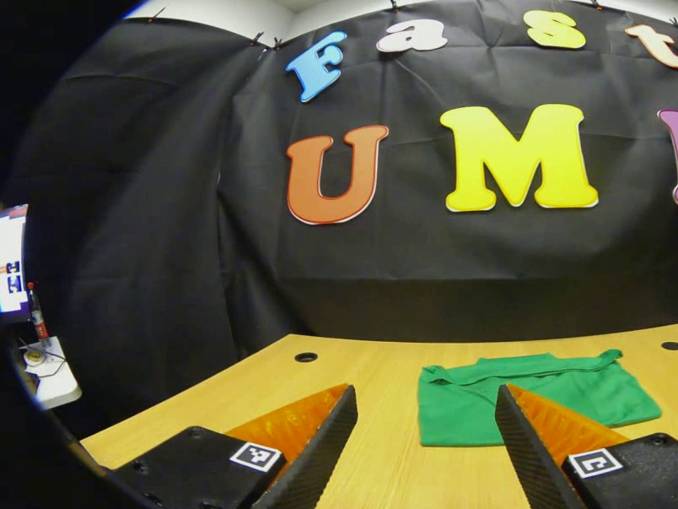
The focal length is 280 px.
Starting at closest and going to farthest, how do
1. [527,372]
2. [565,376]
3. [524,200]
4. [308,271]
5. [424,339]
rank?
1. [565,376]
2. [527,372]
3. [524,200]
4. [424,339]
5. [308,271]

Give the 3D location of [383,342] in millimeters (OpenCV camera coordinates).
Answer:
(96, 233, 596)

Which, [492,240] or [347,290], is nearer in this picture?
[492,240]

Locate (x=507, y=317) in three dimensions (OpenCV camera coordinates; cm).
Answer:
(34.7, 15.3, 47.2)

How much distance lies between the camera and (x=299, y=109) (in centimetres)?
71.7

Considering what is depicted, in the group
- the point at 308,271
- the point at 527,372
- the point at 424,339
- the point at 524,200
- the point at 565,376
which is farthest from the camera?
the point at 308,271

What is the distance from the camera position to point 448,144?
1.752ft

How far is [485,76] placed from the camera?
478 mm

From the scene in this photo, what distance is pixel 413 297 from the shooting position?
0.554 meters

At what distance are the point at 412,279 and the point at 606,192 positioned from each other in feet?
1.635

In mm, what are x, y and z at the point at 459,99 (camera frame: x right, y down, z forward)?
(259, -445, 517)

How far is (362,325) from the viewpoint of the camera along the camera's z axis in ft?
1.998

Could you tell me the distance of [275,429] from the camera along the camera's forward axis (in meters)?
0.084

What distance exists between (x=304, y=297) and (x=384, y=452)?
1.516 feet

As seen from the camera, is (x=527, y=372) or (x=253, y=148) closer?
(x=527, y=372)

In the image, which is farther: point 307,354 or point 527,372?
point 307,354

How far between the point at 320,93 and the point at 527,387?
37.64 inches

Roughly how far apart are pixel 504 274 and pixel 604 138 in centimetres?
45.9

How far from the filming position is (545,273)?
430 mm

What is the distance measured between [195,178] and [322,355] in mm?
652

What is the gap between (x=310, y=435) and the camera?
8.0 cm

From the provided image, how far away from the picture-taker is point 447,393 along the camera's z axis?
0.338 metres

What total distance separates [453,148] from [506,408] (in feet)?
1.950
